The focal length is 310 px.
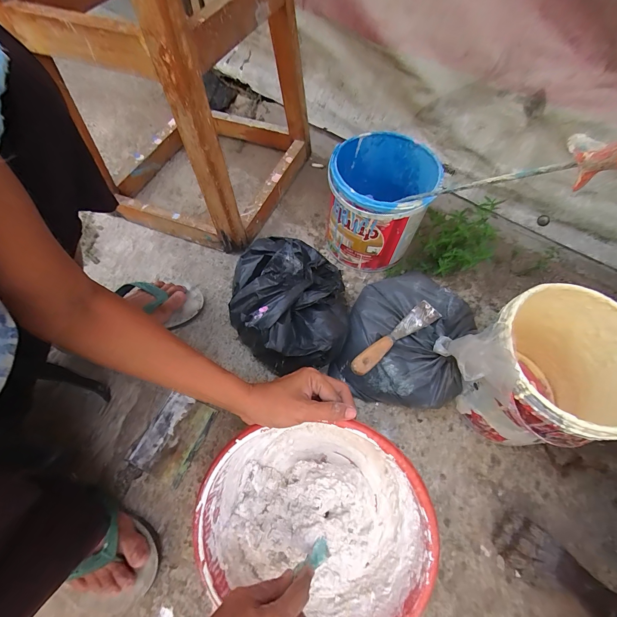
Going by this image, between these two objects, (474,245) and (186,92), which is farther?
(474,245)

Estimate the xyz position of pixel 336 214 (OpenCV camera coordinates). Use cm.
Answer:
(5.1, -17.2, 55.8)

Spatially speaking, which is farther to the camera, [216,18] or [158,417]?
[158,417]

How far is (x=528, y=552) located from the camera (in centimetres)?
36.7

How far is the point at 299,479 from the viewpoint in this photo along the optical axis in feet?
1.276

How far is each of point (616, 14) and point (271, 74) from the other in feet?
2.206

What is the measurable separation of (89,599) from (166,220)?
1.952 feet

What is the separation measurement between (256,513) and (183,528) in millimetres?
121

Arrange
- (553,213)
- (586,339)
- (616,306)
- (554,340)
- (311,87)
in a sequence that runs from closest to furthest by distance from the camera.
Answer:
(616,306), (586,339), (554,340), (553,213), (311,87)

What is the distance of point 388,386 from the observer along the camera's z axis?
466 mm

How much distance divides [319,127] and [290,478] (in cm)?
78.8

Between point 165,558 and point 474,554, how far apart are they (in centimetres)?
41.4

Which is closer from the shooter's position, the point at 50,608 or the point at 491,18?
the point at 50,608

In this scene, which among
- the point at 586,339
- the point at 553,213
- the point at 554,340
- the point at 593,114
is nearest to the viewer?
the point at 586,339

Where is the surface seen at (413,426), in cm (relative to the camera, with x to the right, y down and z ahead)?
(17.0, 19.0, 49.4)

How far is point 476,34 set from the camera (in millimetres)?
609

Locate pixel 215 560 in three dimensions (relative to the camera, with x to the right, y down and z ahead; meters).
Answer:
(-0.107, 0.290, 0.352)

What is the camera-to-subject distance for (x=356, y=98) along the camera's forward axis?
0.730 meters

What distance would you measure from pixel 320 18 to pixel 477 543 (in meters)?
1.024

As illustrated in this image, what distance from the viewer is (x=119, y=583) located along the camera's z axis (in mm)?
370

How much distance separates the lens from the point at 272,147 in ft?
2.655

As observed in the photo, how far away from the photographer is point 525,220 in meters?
0.651

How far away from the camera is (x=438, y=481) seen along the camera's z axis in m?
0.459
